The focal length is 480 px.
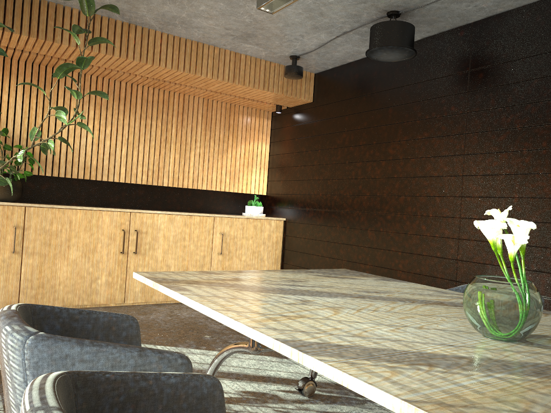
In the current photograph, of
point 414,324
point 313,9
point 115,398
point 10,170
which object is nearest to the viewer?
point 115,398

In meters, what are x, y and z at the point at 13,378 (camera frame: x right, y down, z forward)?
(-0.86, 0.57, 1.58)

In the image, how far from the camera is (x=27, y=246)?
18.4ft

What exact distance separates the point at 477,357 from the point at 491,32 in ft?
13.7

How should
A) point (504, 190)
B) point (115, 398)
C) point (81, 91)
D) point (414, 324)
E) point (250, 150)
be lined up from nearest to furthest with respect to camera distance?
point (115, 398), point (414, 324), point (504, 190), point (81, 91), point (250, 150)

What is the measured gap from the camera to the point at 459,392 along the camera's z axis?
4.21 feet

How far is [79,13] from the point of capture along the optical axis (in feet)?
17.7

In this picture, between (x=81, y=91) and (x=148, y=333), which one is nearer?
(x=148, y=333)

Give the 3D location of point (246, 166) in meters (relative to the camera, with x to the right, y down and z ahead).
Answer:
(-0.48, -0.66, 7.91)

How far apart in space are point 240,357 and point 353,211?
2.68 m

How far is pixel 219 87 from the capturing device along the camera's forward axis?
6.73 m

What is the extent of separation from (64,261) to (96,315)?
13.3ft

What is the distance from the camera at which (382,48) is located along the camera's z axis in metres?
4.72

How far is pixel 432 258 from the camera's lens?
5.22 meters

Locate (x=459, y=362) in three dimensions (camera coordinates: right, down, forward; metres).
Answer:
(0.60, 0.51, 1.56)

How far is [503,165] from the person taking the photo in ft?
15.1

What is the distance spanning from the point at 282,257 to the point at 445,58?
385 cm

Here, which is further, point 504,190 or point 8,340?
point 504,190

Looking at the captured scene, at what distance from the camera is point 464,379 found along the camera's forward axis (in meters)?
1.39

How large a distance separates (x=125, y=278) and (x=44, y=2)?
338 cm

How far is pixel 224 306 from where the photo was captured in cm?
220

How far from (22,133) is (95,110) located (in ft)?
3.20

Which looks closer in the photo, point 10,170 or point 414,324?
point 414,324
